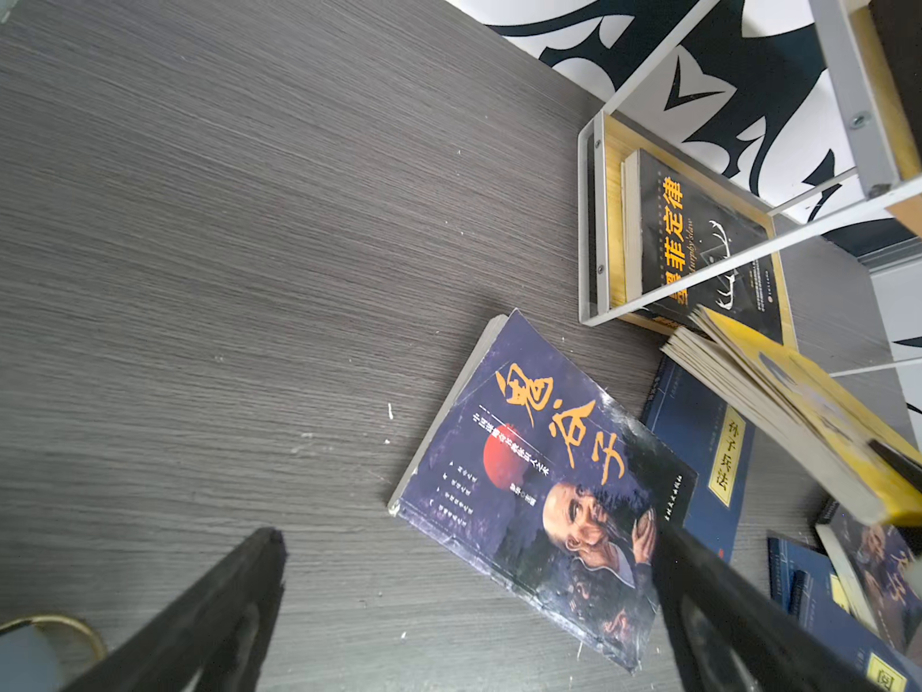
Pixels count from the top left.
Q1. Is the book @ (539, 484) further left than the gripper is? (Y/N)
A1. N.

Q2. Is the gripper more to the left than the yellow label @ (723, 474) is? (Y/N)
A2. Y.

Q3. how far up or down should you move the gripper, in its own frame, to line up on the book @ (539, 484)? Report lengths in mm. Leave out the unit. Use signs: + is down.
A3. 121

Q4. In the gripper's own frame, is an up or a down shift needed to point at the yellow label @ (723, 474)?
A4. down

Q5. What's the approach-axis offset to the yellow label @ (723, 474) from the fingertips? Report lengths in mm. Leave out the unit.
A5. 211

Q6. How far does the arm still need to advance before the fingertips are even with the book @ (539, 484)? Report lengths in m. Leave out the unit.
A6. 0.134

